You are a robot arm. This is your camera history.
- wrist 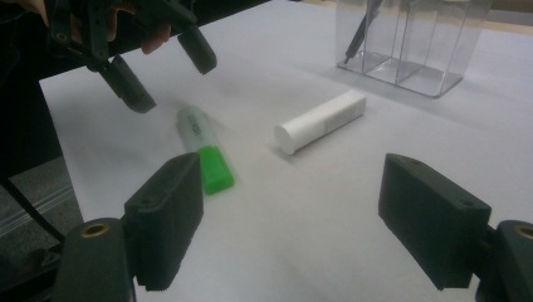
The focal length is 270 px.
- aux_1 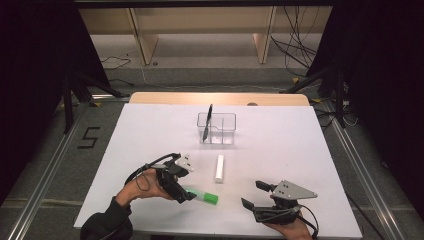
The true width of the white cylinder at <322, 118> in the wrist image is 0.025 metres.
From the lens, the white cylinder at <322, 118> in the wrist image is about 0.228 metres away.
